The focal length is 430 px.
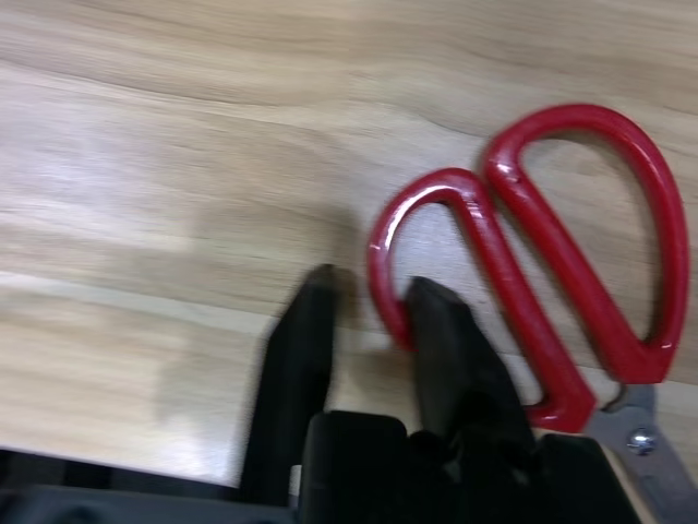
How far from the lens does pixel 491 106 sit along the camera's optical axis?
119 mm

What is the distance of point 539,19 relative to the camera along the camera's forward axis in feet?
0.389

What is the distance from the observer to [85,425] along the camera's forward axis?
0.419 ft

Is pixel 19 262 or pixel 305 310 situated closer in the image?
pixel 305 310

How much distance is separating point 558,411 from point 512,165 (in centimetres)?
6.8

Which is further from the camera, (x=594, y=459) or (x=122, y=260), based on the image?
(x=122, y=260)

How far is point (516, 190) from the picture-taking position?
4.54 inches

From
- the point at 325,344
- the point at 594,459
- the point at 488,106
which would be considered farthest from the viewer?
the point at 488,106

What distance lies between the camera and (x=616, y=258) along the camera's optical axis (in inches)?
4.65

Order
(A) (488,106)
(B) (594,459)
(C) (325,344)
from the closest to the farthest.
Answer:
(B) (594,459), (C) (325,344), (A) (488,106)

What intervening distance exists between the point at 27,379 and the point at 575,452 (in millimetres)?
144

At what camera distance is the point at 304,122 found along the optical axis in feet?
0.404

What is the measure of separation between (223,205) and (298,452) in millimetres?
76

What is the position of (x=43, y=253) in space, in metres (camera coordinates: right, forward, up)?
(-0.089, 0.129, 0.003)

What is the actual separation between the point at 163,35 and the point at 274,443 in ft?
0.388

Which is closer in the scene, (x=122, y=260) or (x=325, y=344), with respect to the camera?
(x=325, y=344)

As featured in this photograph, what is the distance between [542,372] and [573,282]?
0.026 meters

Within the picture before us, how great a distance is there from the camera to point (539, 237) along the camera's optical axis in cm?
11.6

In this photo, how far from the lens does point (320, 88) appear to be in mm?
123

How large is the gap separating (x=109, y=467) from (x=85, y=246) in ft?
0.216

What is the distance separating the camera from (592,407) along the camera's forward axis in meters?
0.116

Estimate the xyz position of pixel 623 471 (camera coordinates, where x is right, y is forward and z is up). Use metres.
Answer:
(0.079, 0.120, -0.058)

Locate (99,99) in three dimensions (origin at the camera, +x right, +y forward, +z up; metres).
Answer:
(-0.072, 0.128, 0.049)
